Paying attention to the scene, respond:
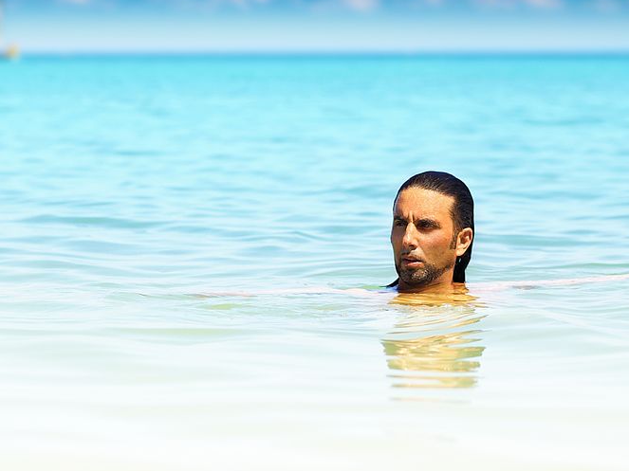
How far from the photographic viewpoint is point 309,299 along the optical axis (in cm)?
754

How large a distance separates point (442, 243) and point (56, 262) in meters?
3.70

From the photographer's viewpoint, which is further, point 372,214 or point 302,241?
point 372,214

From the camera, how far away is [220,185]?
51.1ft

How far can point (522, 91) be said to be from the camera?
57.7m

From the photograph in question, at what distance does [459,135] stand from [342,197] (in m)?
12.4

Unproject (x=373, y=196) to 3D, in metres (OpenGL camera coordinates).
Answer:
(0.74, 0.49, -14.61)

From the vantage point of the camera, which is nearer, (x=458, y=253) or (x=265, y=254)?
(x=458, y=253)

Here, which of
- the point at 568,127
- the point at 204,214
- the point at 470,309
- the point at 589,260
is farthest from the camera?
the point at 568,127

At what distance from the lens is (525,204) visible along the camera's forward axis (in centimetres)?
1376

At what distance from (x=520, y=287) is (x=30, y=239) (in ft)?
16.2

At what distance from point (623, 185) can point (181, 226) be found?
21.6 feet

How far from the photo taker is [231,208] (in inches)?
516

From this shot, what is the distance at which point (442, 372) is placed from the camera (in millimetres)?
5562

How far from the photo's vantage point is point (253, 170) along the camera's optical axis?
58.2ft

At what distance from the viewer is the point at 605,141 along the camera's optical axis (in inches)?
925

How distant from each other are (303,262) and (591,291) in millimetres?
2641

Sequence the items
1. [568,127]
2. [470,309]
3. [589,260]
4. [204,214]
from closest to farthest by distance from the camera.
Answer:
[470,309], [589,260], [204,214], [568,127]

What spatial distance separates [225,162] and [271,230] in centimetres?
777

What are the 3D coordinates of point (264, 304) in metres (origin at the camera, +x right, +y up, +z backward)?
(-0.32, -0.44, -7.35)

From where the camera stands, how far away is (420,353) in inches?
234

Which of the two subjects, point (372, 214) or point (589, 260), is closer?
point (589, 260)

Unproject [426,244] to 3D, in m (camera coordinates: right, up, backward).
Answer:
(0.69, -0.06, -7.15)
